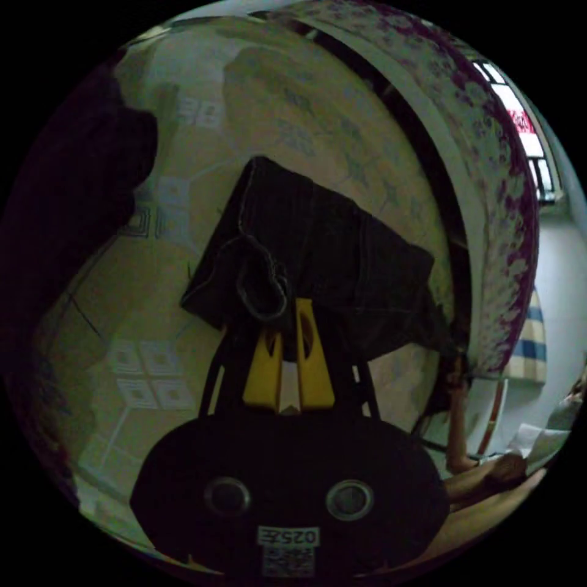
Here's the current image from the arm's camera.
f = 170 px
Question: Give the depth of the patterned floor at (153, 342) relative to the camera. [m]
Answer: 0.138 meters

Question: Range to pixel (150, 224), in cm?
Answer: 13.0 centimeters

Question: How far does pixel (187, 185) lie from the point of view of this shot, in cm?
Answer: 14.8 centimeters

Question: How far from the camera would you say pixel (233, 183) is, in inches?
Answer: 7.1 inches

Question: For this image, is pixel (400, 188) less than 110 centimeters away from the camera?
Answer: yep

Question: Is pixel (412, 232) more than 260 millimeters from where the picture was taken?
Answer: yep

